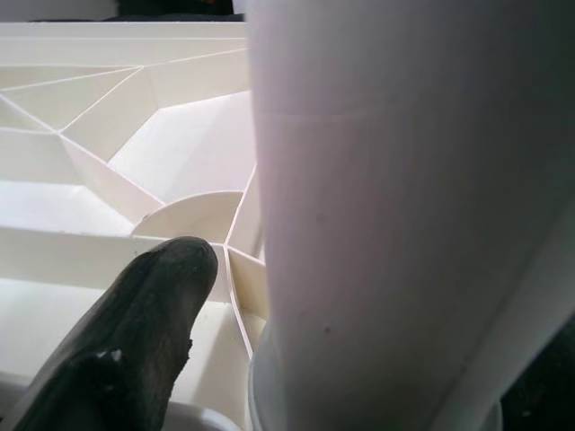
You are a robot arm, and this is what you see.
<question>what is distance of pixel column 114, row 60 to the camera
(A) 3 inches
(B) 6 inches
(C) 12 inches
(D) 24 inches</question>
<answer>(C)</answer>
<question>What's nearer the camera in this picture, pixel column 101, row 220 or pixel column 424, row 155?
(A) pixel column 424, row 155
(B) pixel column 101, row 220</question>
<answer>(A)</answer>
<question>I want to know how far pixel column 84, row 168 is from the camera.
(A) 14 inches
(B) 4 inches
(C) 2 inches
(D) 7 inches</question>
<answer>(D)</answer>
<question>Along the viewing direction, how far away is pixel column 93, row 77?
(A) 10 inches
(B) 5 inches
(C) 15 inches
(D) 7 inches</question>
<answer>(A)</answer>
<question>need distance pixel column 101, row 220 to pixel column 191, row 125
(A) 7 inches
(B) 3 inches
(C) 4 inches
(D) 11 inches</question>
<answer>(C)</answer>
